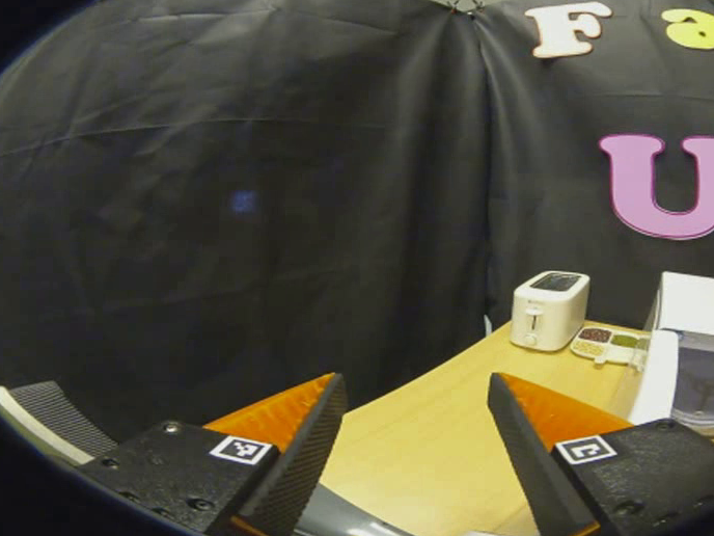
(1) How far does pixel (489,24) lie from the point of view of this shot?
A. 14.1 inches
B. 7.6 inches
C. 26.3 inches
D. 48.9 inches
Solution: C. 26.3 inches
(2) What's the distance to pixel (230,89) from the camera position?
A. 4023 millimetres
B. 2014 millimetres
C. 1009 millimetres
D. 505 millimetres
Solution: D. 505 millimetres
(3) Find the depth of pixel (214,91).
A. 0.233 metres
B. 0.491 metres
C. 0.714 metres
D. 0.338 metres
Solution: B. 0.491 metres
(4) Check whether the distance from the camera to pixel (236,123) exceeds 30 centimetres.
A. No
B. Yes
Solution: B. Yes
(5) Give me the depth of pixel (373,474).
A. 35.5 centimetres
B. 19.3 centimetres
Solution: A. 35.5 centimetres
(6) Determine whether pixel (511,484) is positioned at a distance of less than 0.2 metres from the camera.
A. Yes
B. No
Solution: B. No
